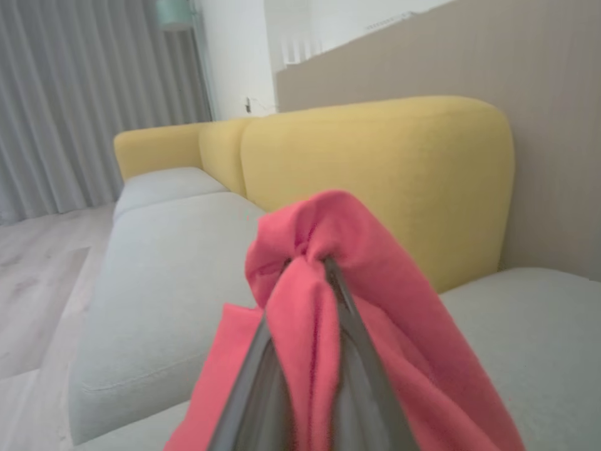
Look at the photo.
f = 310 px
- Range to the spot at (332, 28)?
a: 85.7 centimeters
b: 156.5 centimeters
- b
- Range to the spot at (578, 370)?
a: 135.3 centimeters
b: 50.8 centimeters
c: 82.9 centimeters
d: 31.1 centimeters
- d
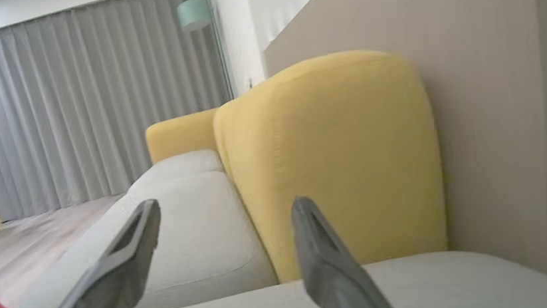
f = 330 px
- Range to the spot at (0, 83)?
a: 318.4 centimeters
b: 673.1 centimeters
- a
- Range to the spot at (452, 150)?
a: 60.0 centimeters
b: 224.0 centimeters
c: 115.9 centimeters
- a
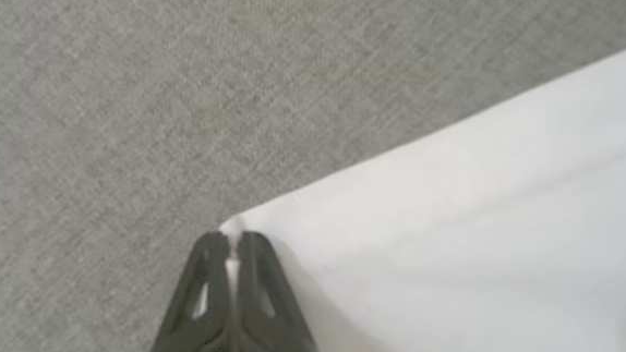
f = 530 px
- Range to the spot at (342, 117)?
a: 10.6 centimeters
b: 20.4 centimeters
- a
- Range to the spot at (555, 293)?
a: 9.3 centimeters
b: 5.8 centimeters
- a
